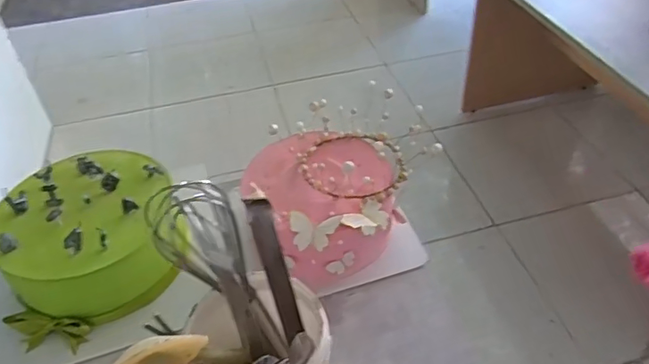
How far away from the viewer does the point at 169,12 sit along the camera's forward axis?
2.25 meters

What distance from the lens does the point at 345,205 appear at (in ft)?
1.93

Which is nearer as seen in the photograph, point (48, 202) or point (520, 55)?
point (48, 202)

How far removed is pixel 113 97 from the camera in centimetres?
192.8

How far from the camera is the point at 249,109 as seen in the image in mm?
1765

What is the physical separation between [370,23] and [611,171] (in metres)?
1.10

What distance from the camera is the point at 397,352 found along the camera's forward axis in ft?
1.80

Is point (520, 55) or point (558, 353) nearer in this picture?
point (558, 353)

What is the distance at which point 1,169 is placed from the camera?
1.20m

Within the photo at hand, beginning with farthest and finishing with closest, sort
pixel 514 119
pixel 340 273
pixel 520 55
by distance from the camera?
pixel 514 119 > pixel 520 55 > pixel 340 273

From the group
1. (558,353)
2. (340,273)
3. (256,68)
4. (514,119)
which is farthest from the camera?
(256,68)

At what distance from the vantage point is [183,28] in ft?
7.13

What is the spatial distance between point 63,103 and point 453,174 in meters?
1.38

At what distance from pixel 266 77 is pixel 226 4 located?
0.52 meters

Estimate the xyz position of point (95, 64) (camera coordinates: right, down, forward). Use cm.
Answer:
(-86.6, -44.4, 204.9)

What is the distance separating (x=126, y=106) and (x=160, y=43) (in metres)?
0.38

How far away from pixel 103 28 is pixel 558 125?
177.6cm

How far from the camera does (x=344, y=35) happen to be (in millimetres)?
2123

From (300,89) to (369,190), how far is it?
1245mm

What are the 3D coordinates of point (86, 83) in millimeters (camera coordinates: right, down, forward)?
(-871, -361, 1985)

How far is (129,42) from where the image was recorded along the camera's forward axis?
7.030 ft

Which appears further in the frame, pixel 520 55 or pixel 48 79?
pixel 48 79

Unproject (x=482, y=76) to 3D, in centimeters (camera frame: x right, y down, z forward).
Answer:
(49.0, -32.7, 163.2)
